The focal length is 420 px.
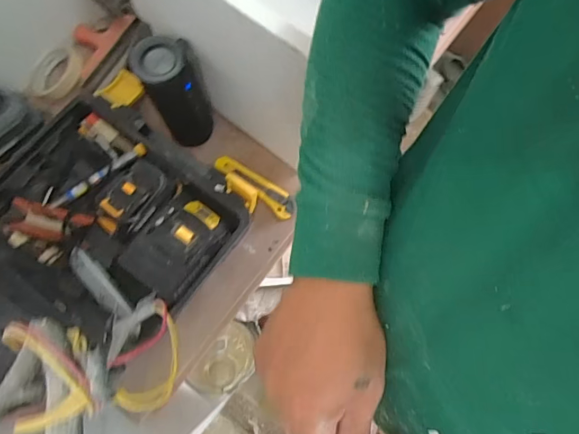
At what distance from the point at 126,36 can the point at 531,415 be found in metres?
0.749

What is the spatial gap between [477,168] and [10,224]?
0.621 m

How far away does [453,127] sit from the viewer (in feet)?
0.819

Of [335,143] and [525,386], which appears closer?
[525,386]

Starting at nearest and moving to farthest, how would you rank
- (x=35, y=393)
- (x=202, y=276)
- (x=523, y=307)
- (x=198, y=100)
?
(x=523, y=307) < (x=35, y=393) < (x=202, y=276) < (x=198, y=100)

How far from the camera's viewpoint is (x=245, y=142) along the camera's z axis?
2.286 feet

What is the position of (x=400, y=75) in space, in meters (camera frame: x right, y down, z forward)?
(0.076, -0.096, 0.284)

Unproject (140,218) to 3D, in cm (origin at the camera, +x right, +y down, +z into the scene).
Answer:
(-20.8, 0.2, 59.3)

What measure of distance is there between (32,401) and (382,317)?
23.7 cm

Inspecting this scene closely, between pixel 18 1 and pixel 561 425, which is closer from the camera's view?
pixel 561 425

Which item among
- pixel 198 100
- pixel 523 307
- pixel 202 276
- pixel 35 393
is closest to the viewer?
pixel 523 307

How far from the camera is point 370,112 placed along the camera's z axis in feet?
0.926

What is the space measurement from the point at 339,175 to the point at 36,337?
0.223 metres

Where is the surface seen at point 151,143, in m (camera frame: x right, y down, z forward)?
(-0.204, -0.110, 0.629)

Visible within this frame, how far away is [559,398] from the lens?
0.201m

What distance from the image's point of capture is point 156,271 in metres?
0.555

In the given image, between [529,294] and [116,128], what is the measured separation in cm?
62.5

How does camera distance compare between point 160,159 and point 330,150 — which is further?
point 160,159

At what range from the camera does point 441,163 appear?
0.246m

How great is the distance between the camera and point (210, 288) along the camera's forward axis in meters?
0.621

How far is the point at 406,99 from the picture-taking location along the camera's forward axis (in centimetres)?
29.0

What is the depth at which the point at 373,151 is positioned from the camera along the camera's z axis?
0.283 meters

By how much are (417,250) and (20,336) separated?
257 mm
